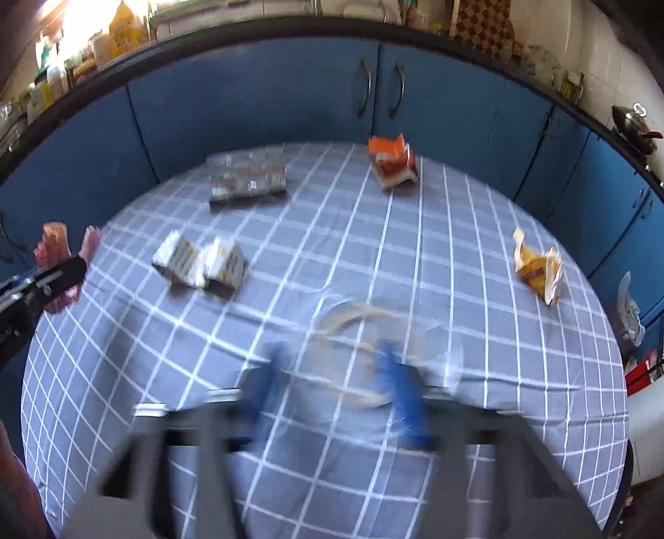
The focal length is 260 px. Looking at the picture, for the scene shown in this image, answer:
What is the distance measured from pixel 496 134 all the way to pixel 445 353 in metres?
0.68

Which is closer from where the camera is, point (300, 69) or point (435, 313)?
point (435, 313)

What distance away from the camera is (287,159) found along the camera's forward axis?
9.87 inches

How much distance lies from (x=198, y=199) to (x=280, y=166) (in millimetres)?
86

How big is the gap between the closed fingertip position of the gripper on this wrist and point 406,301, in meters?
0.06

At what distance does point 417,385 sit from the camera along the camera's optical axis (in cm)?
8.6

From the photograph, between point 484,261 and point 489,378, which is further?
point 484,261

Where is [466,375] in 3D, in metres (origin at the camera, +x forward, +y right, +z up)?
(0.123, 0.076, -0.053)

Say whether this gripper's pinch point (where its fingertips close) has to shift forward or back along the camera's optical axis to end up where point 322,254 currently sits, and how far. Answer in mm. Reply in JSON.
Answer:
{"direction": "forward", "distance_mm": 43}

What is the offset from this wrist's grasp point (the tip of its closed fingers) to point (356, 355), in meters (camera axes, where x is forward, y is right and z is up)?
(0.002, 0.012, -0.003)

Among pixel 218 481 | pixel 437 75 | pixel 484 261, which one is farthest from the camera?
pixel 437 75

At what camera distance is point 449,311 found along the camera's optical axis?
0.484 ft

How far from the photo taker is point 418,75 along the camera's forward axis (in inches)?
12.60

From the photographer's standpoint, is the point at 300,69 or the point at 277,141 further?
the point at 277,141

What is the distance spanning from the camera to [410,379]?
91 millimetres

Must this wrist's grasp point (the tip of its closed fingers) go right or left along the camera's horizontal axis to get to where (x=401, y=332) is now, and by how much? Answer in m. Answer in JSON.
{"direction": "right", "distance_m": 0.039}

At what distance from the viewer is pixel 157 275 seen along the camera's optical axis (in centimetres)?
15.9

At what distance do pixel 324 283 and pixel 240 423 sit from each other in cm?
10.3

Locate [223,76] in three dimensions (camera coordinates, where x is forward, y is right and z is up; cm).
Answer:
(23.0, -14.2, 27.0)

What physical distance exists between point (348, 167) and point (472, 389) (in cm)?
22.3

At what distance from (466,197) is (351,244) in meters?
0.14

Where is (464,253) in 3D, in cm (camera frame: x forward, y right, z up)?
(17.7, 10.2, 2.2)

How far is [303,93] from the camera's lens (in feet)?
0.97

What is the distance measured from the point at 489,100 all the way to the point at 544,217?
0.90m

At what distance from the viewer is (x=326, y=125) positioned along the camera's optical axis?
1.168ft

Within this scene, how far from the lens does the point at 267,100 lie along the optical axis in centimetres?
28.6

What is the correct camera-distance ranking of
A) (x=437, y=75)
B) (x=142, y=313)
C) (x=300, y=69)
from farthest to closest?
(x=437, y=75) → (x=300, y=69) → (x=142, y=313)
